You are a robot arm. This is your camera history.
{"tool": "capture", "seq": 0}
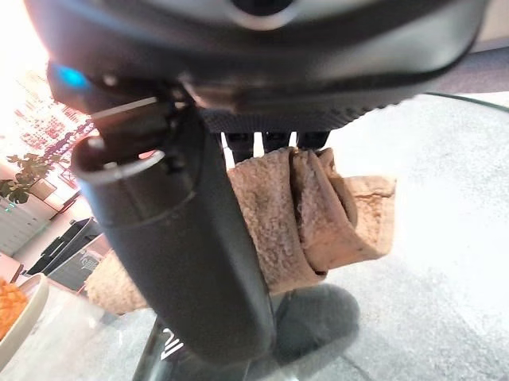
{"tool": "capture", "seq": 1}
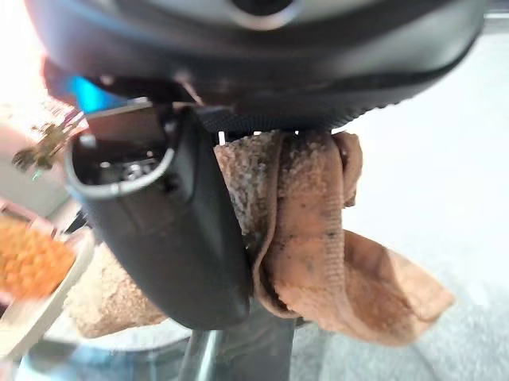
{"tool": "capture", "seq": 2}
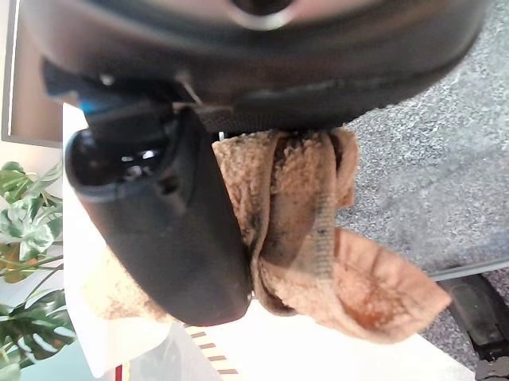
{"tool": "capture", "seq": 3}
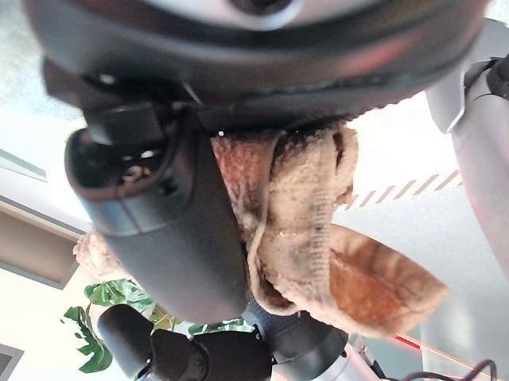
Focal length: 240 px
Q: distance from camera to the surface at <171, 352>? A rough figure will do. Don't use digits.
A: One hundred fifty millimetres
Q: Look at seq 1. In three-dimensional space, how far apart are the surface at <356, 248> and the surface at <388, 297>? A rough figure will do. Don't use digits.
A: Nineteen millimetres
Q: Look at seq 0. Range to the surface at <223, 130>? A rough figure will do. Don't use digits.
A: Eighty-three millimetres
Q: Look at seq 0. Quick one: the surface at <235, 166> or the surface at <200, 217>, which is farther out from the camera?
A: The surface at <235, 166>
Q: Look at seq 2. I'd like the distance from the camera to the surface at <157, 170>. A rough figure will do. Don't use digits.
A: Fifty-two millimetres
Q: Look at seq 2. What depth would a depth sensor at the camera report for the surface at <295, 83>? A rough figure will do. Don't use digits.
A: Fifty millimetres
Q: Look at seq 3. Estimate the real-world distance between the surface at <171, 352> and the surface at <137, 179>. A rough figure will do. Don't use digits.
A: One hundred forty-one millimetres
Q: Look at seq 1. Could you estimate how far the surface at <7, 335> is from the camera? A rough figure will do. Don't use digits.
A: Two hundred eighty-four millimetres
